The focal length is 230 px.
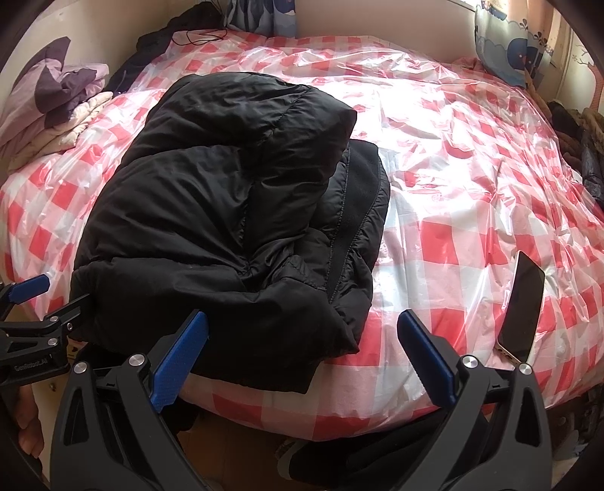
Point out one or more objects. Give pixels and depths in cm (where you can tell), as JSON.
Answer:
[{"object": "phone", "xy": [523, 306]}, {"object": "bed", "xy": [453, 159], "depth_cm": 34.7}, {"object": "folded black puffer jacket", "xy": [234, 212], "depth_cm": 16.1}]

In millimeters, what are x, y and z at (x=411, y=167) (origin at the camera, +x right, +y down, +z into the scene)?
(185, -134, 344)

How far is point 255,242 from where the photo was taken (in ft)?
0.533

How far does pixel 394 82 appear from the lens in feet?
1.875

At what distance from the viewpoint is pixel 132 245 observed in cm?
12.9

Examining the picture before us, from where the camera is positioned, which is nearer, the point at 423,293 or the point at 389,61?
the point at 423,293

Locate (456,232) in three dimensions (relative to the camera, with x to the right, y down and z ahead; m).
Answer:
(0.213, -0.019, 0.268)

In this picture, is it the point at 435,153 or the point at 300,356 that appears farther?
the point at 435,153

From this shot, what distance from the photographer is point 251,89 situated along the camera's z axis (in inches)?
7.08

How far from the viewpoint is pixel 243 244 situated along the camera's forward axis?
0.164m

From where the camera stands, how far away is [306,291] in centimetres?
13.9

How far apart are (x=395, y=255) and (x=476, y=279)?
4.72 inches

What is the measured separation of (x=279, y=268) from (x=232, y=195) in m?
0.062

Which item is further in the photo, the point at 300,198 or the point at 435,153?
the point at 435,153

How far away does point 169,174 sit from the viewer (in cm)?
14.9

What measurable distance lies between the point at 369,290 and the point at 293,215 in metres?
0.096

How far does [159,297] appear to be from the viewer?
0.360 feet

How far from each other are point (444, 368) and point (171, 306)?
0.428 ft
